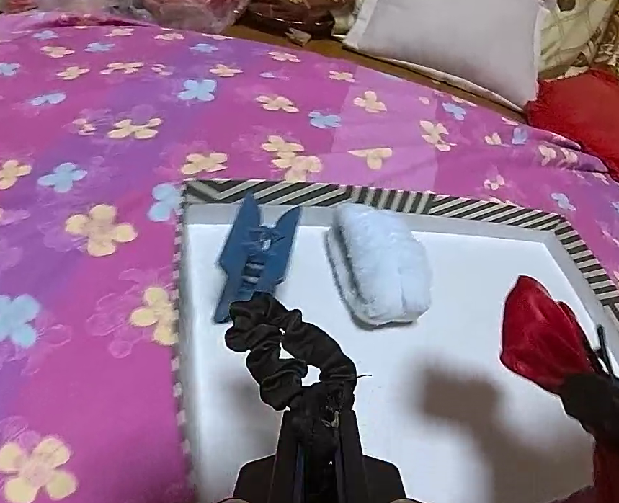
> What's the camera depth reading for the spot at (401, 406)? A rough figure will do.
22 cm.
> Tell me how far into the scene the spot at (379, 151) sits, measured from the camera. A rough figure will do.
39 cm.
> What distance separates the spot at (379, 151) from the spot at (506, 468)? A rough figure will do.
28 cm.
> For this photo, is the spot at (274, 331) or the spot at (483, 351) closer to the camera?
The spot at (274, 331).
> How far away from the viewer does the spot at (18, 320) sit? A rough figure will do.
21 cm.
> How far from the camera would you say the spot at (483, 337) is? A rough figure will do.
27 cm.
